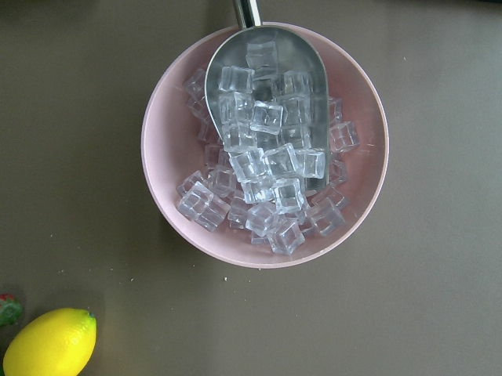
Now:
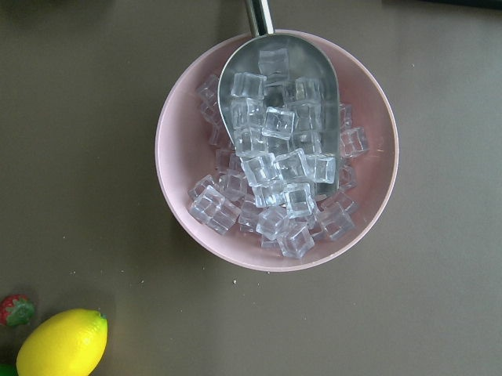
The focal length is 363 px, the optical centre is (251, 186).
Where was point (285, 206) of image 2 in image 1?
[274, 202]
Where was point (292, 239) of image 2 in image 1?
[281, 235]
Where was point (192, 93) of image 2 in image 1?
[179, 87]
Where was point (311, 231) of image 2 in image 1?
[300, 227]
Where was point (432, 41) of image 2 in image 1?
[423, 34]
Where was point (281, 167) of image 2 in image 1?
[269, 162]
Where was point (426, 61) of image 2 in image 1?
[417, 54]
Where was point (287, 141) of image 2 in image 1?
[276, 136]
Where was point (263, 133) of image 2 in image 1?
[252, 128]
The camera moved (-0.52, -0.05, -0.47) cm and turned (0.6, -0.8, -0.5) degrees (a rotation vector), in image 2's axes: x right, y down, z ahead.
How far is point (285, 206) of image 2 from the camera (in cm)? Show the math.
Match in image 1: (274, 202)
Lens distortion: small
With the camera's turn undone = (274, 202) rotated by (-0.6, 0.8, 0.5) degrees = (279, 206)
Disparity in x = 279 - 285 = -6 px, too small to triangulate
Estimated depth: about 30.4 cm
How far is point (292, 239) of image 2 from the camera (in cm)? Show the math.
Match in image 1: (281, 235)
Lens distortion: small
With the camera's turn undone = (281, 235) rotated by (-0.6, 0.8, 0.5) degrees = (286, 239)
Disparity in x = 286 - 292 = -6 px, too small to triangulate
Estimated depth: about 30.7 cm
